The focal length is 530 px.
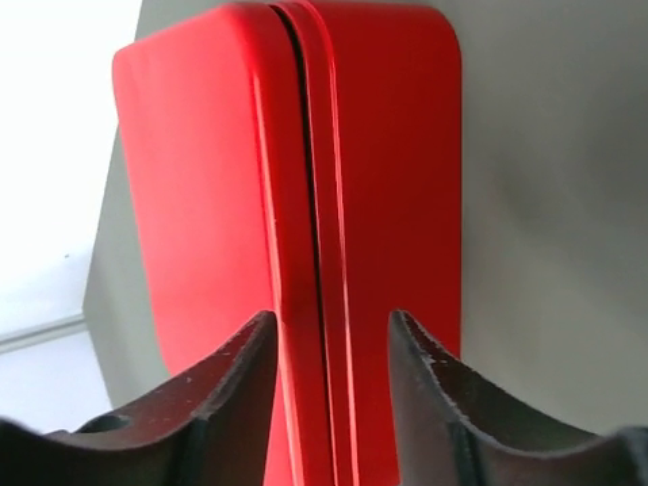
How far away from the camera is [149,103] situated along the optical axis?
0.24m

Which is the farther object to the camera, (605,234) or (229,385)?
(605,234)

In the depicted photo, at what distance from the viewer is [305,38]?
0.476 feet

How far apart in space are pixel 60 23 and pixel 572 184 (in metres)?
0.42

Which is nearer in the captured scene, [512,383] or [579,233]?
[579,233]

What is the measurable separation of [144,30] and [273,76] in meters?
0.35

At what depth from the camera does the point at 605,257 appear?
149 millimetres

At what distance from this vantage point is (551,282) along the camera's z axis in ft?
0.54

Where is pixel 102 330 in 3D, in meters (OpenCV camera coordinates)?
(-0.378, 0.150, 0.916)

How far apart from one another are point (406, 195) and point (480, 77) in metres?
0.05

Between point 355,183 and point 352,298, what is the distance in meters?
0.04

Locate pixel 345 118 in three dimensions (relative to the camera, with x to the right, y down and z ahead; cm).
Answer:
(0.6, -3.5, 14.8)

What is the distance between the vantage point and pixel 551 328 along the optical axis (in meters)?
0.17

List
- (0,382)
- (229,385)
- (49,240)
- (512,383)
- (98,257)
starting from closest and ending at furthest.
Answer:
1. (229,385)
2. (512,383)
3. (49,240)
4. (98,257)
5. (0,382)

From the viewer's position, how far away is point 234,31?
0.477ft

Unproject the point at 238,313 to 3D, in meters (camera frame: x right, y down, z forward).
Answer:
(-0.030, 0.025, 0.188)

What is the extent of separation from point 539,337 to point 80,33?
1.402 ft

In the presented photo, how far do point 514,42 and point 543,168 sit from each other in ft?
0.13

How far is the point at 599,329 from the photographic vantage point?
0.15 meters

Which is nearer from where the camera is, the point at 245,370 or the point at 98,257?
the point at 245,370

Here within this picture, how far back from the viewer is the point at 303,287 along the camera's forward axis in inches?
6.14

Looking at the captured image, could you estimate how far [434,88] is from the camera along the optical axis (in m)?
0.16

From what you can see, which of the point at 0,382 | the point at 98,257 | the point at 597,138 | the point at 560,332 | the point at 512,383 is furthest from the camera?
the point at 0,382
